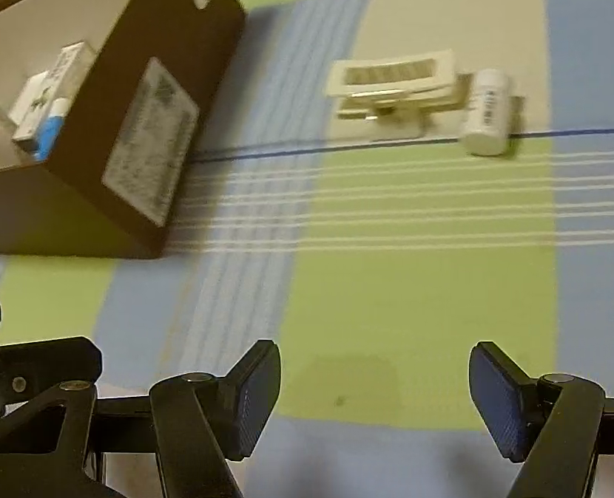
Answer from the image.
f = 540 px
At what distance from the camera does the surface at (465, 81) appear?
Looks like 34.5 cm.
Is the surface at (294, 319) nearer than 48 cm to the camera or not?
Yes
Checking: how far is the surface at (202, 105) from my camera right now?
I'd estimate 41.9 cm.
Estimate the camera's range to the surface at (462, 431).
Somewhere near 24.3 cm.
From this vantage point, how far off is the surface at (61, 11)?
I'd estimate 50.4 cm.
